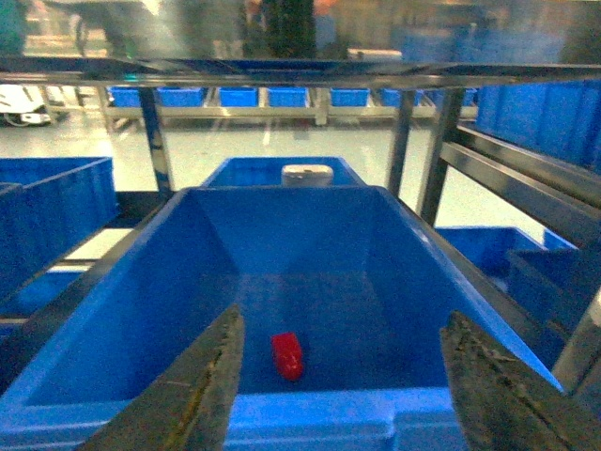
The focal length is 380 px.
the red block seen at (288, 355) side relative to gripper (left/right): Left
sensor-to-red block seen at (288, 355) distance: 46 cm
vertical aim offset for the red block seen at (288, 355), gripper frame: Down 29 cm
